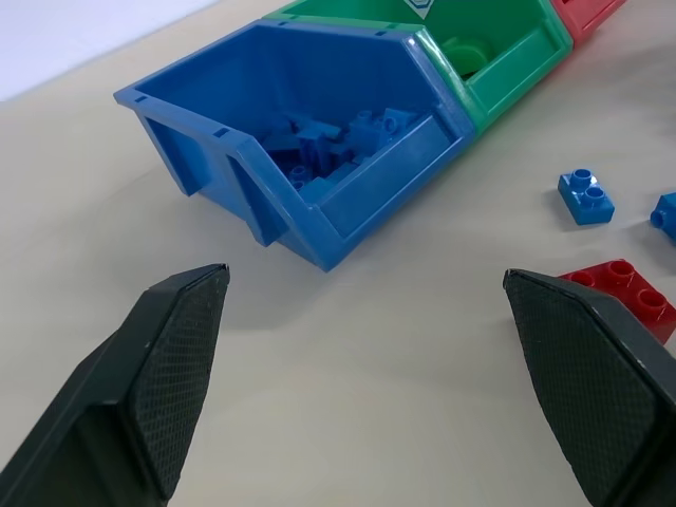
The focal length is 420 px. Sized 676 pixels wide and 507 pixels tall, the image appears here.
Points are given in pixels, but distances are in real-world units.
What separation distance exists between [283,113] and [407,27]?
0.383 ft

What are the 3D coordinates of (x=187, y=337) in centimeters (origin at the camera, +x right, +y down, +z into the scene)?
(-2.7, 1.5, 7.5)

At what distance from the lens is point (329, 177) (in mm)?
265

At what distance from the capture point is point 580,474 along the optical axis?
0.071 meters

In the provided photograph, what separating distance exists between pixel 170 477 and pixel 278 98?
0.952 ft

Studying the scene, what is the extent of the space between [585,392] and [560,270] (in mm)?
144

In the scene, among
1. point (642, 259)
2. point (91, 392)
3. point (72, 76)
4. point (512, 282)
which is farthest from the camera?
point (72, 76)

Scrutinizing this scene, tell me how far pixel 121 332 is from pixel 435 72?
22.1 cm

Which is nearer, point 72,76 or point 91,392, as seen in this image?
point 91,392

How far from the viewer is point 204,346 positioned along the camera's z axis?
0.276 feet

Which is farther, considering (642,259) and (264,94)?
(264,94)

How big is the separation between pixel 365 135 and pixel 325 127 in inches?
1.53

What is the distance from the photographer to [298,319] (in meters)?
0.210

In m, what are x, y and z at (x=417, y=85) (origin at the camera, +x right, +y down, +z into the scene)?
(0.045, -0.097, 0.236)

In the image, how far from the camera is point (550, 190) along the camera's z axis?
23.9cm

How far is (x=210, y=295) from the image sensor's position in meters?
0.090

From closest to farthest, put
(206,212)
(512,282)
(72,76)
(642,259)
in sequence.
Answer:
(512,282) → (642,259) → (206,212) → (72,76)

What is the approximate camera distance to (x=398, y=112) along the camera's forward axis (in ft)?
0.813

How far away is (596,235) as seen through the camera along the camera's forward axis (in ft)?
0.688

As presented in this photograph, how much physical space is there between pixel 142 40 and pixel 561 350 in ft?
2.326

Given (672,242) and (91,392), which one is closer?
(91,392)

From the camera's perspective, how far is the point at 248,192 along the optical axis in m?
0.212

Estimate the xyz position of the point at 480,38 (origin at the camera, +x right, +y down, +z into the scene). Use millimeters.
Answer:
(111, -170, 322)
